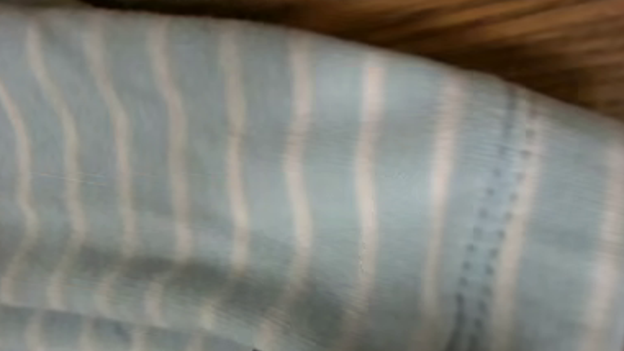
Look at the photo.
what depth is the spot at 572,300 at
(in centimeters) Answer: 8
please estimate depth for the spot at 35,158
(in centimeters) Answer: 10
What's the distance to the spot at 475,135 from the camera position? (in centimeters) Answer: 8
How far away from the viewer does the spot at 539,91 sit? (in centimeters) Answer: 8
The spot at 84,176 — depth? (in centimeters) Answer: 10
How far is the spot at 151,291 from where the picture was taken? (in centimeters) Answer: 10
